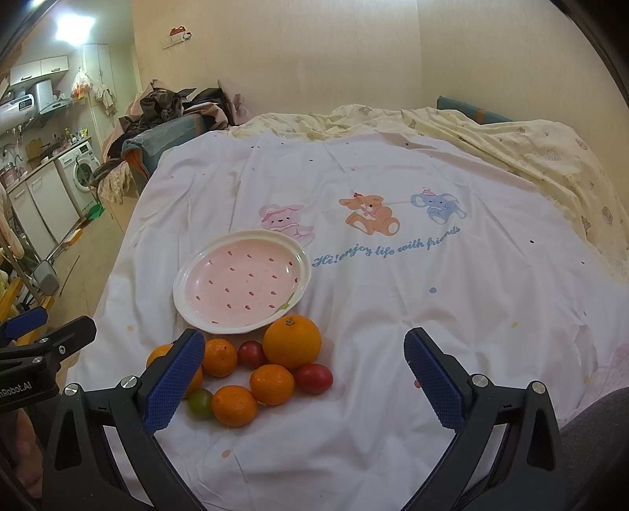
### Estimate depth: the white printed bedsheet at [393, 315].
Maybe 0.285 m.

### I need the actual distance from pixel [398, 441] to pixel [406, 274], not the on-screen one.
Approximately 0.226 m.

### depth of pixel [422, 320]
0.270 m, roughly.

